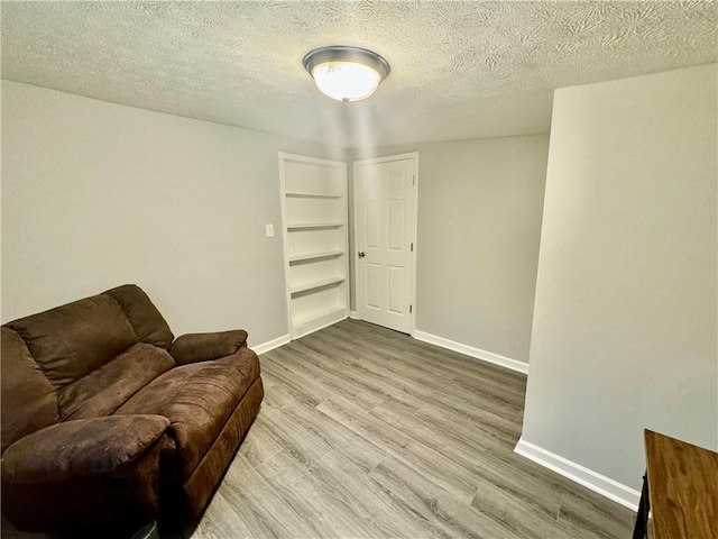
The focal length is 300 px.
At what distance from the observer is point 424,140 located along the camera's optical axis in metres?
3.04

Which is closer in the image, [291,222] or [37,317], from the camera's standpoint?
[37,317]

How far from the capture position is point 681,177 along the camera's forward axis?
1.31 m

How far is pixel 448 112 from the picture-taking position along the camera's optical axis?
208cm

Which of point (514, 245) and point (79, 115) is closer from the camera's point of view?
point (79, 115)

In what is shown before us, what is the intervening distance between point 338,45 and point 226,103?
1133mm

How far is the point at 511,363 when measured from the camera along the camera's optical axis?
2.88 m

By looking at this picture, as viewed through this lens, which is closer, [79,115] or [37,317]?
[37,317]

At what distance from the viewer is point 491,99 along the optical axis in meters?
1.80

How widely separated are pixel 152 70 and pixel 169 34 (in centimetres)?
47

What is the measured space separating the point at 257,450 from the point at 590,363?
6.68 feet

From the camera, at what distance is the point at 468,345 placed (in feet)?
10.3

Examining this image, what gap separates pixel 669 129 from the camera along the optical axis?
1.32 metres

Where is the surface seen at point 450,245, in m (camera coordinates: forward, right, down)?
(3.13, 0.96, -0.25)

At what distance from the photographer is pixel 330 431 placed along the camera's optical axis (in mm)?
2057

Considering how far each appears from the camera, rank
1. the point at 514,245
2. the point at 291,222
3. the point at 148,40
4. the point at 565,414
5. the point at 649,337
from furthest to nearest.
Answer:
the point at 291,222 > the point at 514,245 > the point at 565,414 > the point at 649,337 > the point at 148,40

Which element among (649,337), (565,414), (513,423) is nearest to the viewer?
(649,337)

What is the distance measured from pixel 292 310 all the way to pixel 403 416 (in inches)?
71.6

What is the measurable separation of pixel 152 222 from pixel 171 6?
1661 mm

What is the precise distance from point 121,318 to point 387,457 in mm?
1897

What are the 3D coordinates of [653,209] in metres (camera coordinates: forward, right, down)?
(1.38, 1.37, -0.28)

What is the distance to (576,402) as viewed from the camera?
5.60ft

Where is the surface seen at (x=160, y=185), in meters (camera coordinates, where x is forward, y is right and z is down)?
(2.27, -1.51, -0.64)
